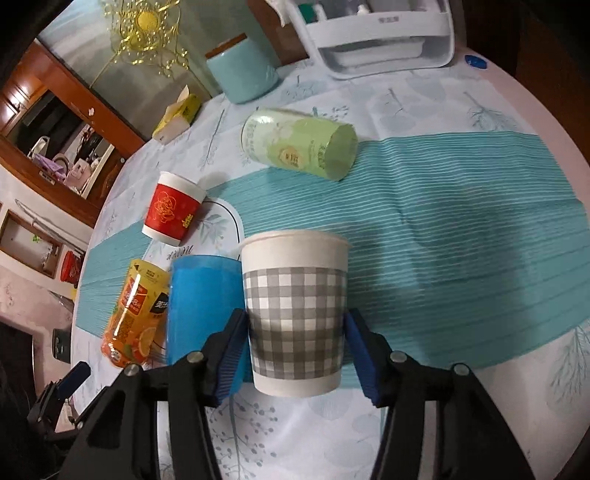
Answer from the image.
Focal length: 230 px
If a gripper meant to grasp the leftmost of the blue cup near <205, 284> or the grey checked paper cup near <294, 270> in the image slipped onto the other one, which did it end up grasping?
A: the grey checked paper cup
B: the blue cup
A

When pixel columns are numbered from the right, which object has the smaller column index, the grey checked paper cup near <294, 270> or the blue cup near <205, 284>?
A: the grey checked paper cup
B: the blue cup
A

